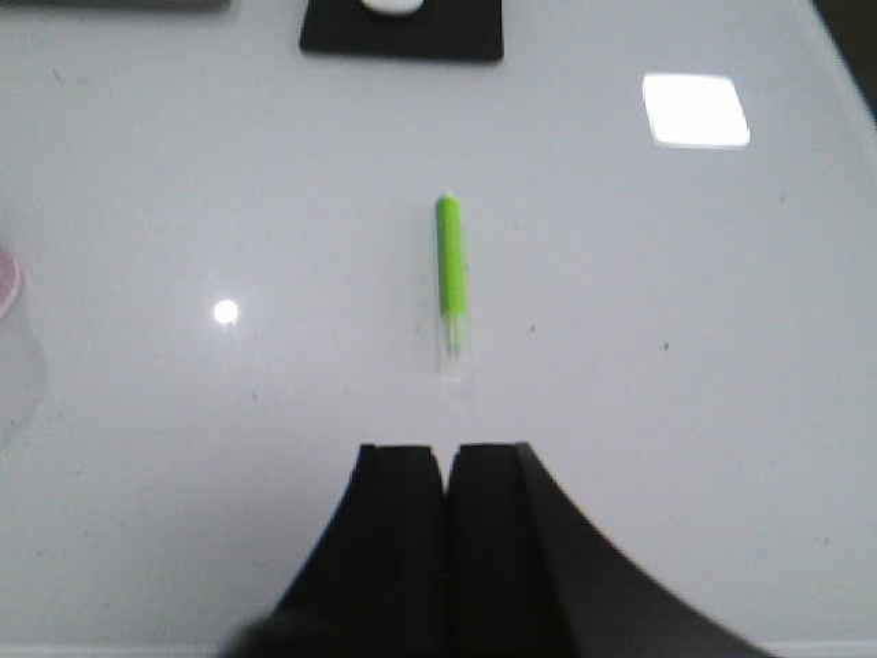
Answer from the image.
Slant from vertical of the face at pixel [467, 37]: 89 degrees
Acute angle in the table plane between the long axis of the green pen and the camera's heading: 6 degrees
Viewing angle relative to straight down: 30 degrees
